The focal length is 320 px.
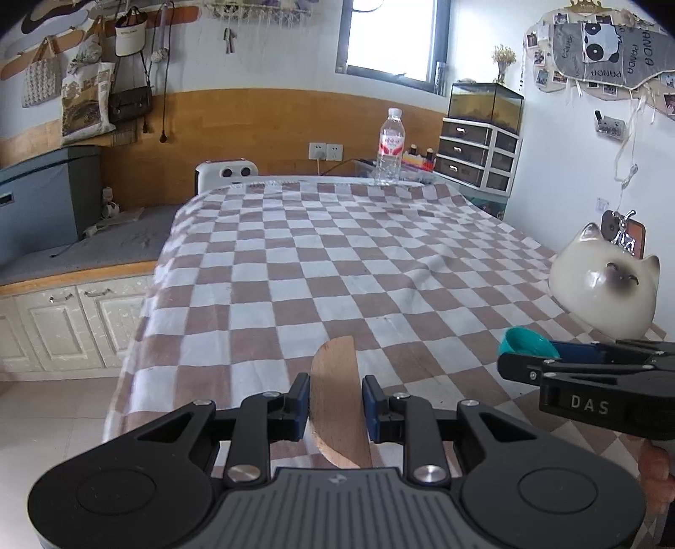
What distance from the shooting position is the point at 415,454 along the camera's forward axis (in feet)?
0.23

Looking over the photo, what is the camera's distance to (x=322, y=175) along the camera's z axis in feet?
4.62

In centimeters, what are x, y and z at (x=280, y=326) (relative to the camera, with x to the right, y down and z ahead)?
(-4.4, 1.4, 24.6)

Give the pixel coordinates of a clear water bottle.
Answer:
[390,148]

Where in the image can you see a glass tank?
[484,102]

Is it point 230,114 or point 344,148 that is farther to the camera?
point 344,148

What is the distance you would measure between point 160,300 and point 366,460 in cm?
24.1

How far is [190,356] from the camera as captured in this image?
20.5 cm

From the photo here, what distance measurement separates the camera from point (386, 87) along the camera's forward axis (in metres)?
1.28

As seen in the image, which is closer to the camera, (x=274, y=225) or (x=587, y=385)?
(x=587, y=385)

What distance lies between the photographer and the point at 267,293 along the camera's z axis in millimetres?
287

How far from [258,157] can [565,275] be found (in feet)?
4.36

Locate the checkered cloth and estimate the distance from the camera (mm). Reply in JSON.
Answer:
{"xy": [338, 262], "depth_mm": 359}

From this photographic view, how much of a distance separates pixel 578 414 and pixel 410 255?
316 millimetres

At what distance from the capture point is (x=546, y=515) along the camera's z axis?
4.0cm

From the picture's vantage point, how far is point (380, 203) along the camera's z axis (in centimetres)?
61.6

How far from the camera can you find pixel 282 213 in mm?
506

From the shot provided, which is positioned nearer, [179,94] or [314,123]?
[179,94]

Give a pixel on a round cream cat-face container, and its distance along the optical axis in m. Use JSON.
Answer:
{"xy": [602, 286], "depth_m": 0.276}

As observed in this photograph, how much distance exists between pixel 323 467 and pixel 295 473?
0.10 m

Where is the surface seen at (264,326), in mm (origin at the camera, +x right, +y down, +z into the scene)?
(-57, 14, 244)
